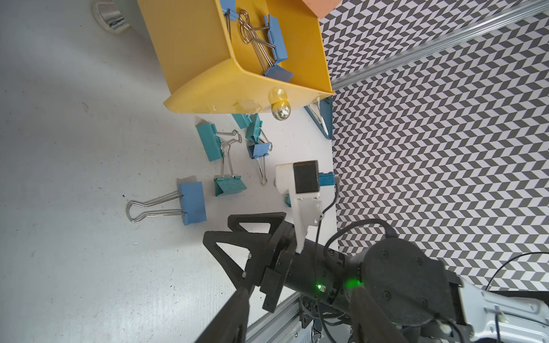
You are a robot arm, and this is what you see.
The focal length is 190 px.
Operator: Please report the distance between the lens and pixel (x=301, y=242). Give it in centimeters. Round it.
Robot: 20 cm.
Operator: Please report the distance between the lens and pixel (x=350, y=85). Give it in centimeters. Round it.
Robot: 87 cm.
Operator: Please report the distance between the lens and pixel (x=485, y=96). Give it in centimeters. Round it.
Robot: 64 cm.
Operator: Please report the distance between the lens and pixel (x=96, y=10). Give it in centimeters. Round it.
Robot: 20 cm.
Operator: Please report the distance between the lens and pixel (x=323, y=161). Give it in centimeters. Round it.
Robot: 73 cm.
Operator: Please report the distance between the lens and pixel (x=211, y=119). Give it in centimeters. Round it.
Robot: 32 cm.
